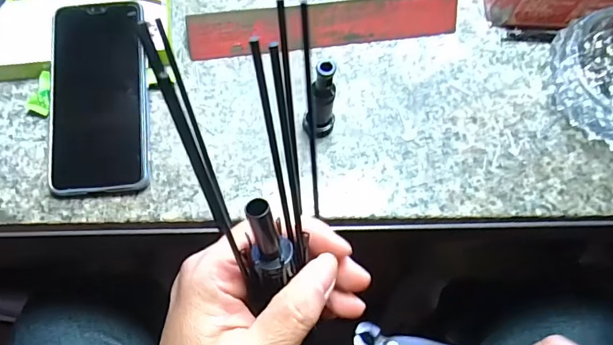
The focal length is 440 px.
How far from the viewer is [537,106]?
381 millimetres

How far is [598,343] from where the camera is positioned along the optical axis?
44.6 centimetres

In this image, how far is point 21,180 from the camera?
31.4 cm

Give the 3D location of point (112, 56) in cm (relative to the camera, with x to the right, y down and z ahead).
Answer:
(-15.5, -9.3, 33.9)

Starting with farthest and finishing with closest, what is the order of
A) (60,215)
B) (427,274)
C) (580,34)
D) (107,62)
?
(427,274)
(580,34)
(107,62)
(60,215)

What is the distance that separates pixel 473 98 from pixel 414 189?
101 mm

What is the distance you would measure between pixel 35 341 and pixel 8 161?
0.185m

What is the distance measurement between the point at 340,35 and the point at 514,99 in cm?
15.2

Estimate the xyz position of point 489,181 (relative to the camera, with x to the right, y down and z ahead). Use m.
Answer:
(0.136, 0.008, 0.347)

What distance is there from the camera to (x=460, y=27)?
16.25 inches

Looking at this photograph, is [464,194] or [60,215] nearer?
[60,215]

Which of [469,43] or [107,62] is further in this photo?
[469,43]

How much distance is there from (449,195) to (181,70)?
23.9cm

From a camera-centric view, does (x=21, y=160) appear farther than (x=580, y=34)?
No

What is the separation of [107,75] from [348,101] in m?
0.196

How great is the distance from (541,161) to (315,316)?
10.18 inches

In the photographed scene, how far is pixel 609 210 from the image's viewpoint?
344 millimetres

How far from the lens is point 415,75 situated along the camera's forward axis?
1.260 feet

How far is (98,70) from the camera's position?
0.335 m

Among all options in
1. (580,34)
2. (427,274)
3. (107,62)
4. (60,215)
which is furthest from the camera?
(427,274)

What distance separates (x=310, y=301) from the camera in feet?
0.594

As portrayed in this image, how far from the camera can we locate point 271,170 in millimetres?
335

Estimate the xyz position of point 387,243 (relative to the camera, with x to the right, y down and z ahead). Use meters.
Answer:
(0.153, 0.136, 0.851)
